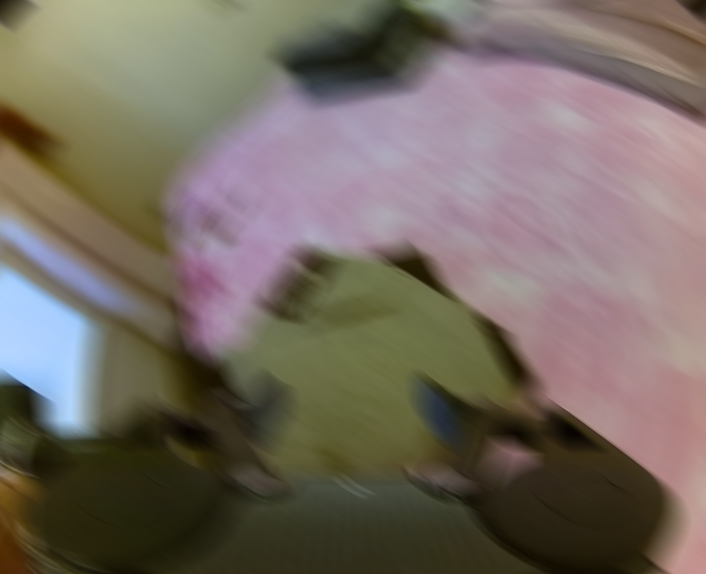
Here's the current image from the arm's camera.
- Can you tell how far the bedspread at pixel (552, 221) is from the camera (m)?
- The camera is 0.299 metres from the bedspread at pixel (552, 221).
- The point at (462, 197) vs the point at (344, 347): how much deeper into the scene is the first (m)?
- It's 0.097 metres deeper.
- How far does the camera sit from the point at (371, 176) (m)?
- 0.481 metres from the camera.
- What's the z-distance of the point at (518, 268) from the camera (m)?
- The camera is 0.296 metres from the point at (518, 268).
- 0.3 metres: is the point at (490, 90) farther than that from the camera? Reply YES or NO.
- YES
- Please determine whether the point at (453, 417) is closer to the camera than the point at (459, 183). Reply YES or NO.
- YES
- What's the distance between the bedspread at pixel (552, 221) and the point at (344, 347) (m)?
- Around 0.254 metres.
